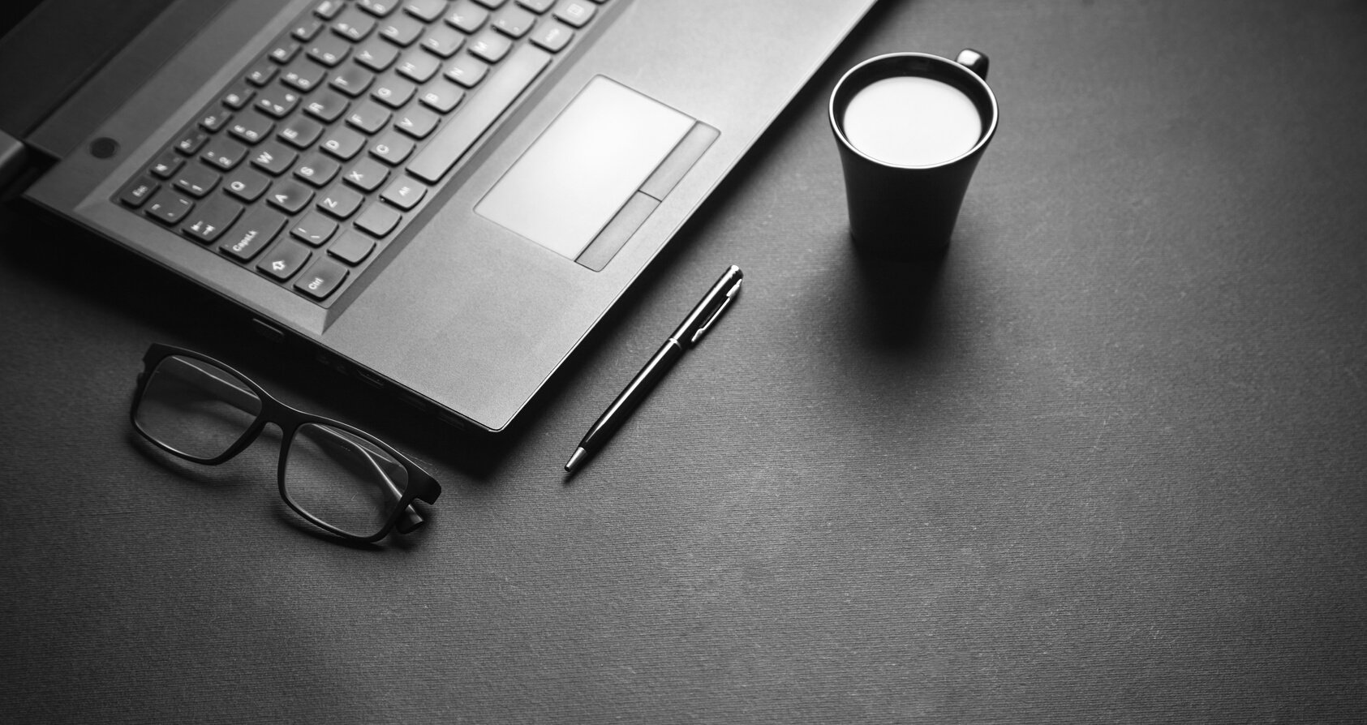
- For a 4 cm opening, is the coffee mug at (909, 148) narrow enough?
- No
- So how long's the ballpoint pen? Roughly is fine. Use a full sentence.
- In real life, the ballpoint pen is about 12 cm long.
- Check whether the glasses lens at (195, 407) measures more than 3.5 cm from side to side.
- Yes
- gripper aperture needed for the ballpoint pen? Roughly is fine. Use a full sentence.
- The real width of the ballpoint pen is roughly 1 cm.
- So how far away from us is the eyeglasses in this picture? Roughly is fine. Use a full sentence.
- The z-distance from the camera to the eyeglasses is 78 cm.
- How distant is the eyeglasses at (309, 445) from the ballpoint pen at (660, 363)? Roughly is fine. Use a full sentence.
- The real-world distance between the ballpoint pen at (660, 363) and the eyeglasses at (309, 445) is approximately 17 cm.
